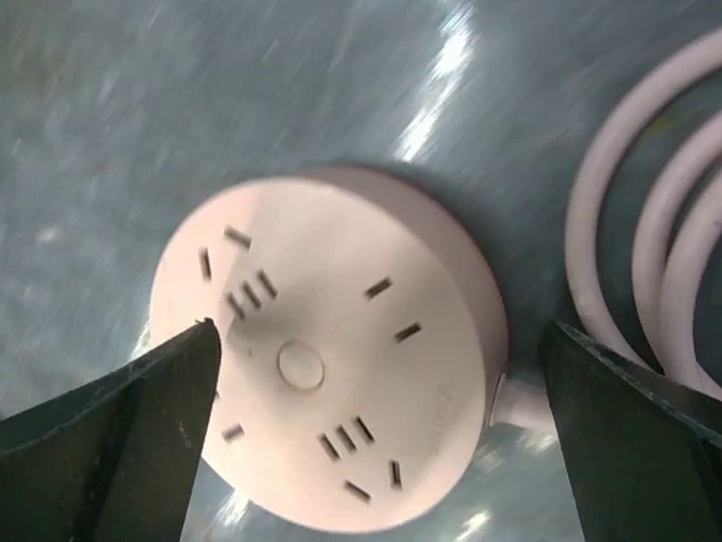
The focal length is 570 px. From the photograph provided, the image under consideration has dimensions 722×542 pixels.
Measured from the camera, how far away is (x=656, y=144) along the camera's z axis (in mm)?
129

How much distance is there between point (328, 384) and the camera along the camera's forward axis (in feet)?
0.49

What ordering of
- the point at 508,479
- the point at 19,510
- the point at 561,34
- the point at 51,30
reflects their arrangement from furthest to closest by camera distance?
the point at 51,30 → the point at 508,479 → the point at 561,34 → the point at 19,510

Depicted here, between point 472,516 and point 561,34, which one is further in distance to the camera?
point 472,516

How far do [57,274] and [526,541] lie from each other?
0.20 meters

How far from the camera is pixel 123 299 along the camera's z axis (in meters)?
0.22

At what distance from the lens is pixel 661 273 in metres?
0.13

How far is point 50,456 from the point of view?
0.08m

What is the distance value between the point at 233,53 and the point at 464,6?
0.07m

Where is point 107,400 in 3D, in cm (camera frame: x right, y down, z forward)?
(-4.2, 2.1, 9.7)

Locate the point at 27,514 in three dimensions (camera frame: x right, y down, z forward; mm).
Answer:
(-41, 30, 73)

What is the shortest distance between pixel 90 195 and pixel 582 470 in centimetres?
19.1

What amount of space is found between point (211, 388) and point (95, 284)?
10.8cm

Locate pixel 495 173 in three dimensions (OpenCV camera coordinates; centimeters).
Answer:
(3.5, -2.5, 14.8)

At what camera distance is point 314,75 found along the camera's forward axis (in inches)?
6.46

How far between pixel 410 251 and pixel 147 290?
12.5 centimetres

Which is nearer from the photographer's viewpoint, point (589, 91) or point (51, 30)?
point (589, 91)

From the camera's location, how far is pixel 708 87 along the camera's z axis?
0.12m

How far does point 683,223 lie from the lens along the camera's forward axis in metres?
0.13

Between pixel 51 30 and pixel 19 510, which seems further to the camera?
pixel 51 30

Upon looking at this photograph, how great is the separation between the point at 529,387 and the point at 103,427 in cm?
11.0

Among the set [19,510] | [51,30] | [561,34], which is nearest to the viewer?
[19,510]

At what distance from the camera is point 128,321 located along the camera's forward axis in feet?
0.74
